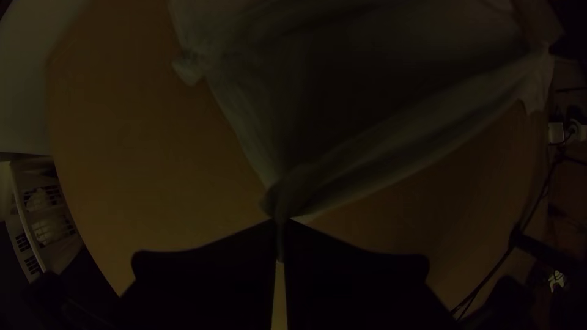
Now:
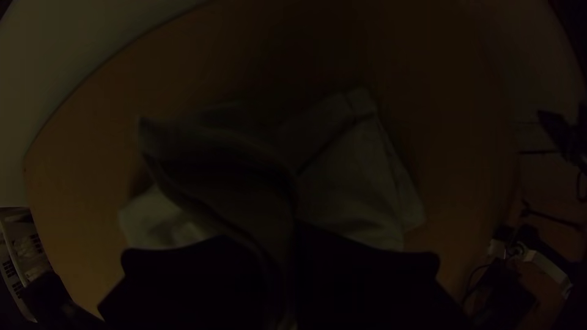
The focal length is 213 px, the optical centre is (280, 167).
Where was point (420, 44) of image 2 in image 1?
out of view
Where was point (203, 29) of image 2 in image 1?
out of view
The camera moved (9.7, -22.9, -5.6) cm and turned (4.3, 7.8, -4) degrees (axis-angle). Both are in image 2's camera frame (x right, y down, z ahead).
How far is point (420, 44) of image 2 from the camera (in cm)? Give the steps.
In image 1: out of view, so can't triangulate
Estimated depth: about 26.2 cm
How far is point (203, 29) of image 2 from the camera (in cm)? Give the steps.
In image 1: out of view, so can't triangulate
Estimated depth: about 22.4 cm
